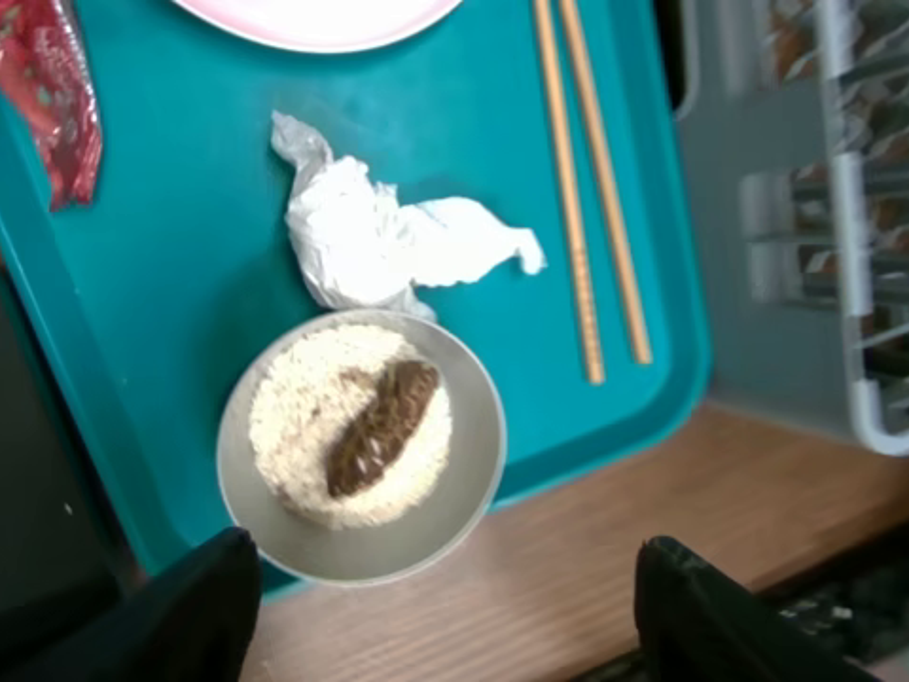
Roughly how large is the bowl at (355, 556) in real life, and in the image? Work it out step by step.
Actual size ~ 12.1 cm
Edge pixels: (218, 447), (504, 447)
Size in pixels = 504 - 218 = 286 px
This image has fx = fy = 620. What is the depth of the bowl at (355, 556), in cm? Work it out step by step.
Depth = focal length * actual size / size in pixels = 620 * 12.1 / 286 = 26.2 cm
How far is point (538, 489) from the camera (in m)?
0.319
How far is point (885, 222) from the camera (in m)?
0.352
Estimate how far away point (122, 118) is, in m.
0.252
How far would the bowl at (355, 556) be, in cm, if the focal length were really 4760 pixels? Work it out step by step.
Depth = focal length * actual size / size in pixels = 4760 * 12.1 / 286 = 201.4 cm
